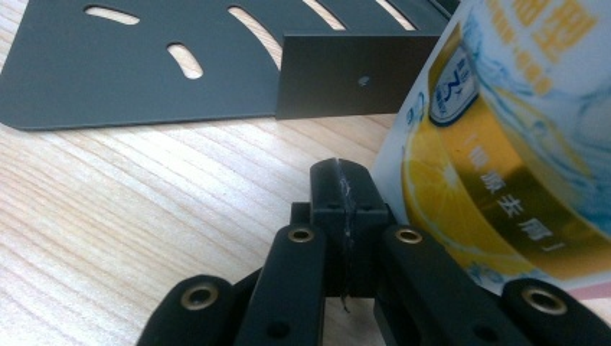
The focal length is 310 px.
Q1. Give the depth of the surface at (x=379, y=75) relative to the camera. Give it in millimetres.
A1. It's roughly 126 millimetres from the lens.

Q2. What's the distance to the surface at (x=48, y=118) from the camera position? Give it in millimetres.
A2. 114 millimetres, roughly.

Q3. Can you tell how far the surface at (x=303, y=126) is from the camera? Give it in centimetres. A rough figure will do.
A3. Looks like 13 centimetres.

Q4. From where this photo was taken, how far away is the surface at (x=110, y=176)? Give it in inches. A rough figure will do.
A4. That's 4 inches.

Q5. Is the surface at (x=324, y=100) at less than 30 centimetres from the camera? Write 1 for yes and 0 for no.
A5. 1

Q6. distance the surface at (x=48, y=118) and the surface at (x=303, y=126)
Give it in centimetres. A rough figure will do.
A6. Best guess: 10 centimetres.

